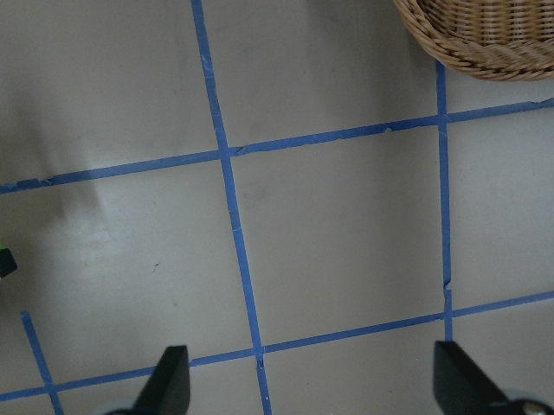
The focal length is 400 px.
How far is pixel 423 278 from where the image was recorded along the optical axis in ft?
1.573

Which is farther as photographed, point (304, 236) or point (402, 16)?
point (304, 236)

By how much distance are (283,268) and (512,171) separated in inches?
11.12

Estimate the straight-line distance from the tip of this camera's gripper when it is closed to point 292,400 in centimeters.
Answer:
39.2

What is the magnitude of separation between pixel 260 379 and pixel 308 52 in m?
0.380

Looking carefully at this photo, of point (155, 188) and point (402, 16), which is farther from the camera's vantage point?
point (155, 188)

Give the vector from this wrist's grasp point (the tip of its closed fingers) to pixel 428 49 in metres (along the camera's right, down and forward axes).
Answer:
(0.115, -0.191, 0.180)

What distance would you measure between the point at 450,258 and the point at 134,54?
16.09 inches

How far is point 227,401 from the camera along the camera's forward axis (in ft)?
1.628

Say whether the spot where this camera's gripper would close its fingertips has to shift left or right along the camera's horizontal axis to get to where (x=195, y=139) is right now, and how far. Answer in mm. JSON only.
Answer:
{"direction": "left", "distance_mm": 97}

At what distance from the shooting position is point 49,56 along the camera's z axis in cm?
37.8

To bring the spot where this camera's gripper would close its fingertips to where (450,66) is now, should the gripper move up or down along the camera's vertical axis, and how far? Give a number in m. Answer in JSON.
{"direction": "up", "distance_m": 0.179}

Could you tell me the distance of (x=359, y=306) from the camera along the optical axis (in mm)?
481

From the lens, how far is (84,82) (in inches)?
15.25

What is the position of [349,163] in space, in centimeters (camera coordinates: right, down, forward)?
(7.6, -4.7, 43.4)

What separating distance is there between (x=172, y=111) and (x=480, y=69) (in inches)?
11.30

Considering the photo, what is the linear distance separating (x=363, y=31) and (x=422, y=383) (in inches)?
17.03

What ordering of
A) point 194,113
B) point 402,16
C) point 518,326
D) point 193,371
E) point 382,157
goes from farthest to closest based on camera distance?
1. point 518,326
2. point 193,371
3. point 382,157
4. point 194,113
5. point 402,16

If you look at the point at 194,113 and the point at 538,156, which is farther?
the point at 538,156

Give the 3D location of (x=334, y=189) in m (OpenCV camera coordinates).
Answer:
(0.061, -0.019, 0.440)

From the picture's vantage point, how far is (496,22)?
396mm

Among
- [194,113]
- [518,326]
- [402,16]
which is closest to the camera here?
[402,16]

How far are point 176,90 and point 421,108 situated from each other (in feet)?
0.836

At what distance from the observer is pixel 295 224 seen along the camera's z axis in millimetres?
445

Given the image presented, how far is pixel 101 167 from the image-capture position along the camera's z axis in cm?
40.9

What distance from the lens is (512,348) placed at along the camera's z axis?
52.0 cm

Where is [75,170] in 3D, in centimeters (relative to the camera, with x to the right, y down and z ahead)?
(-20.6, -3.7, 40.8)
